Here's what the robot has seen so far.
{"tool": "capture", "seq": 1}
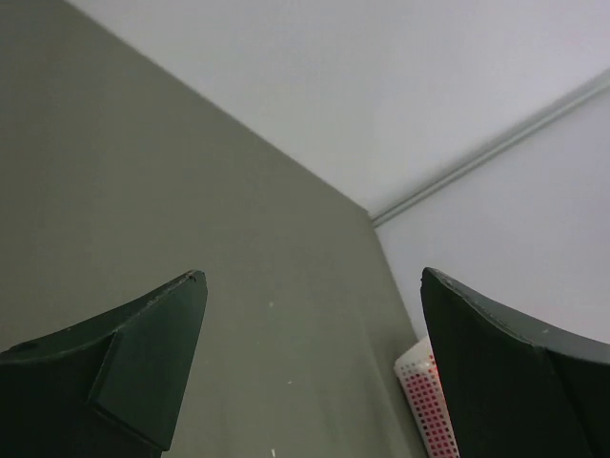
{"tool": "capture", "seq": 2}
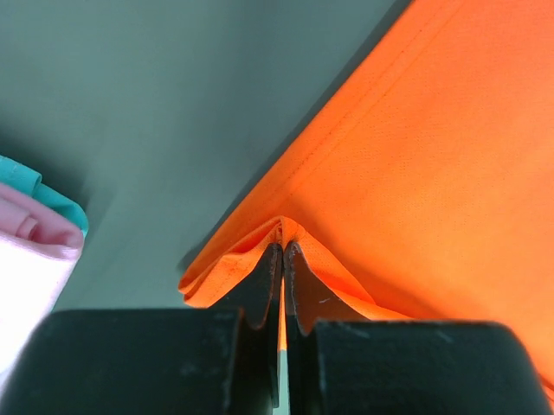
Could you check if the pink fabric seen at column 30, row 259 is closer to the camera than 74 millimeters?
No
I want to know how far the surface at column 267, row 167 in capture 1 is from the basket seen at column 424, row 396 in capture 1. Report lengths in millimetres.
524 millimeters
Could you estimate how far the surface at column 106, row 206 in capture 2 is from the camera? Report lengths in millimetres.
172 millimeters
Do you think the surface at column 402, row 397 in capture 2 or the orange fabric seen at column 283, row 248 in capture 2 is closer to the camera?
The surface at column 402, row 397 in capture 2
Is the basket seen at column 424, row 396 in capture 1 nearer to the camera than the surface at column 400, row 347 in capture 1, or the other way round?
The basket seen at column 424, row 396 in capture 1
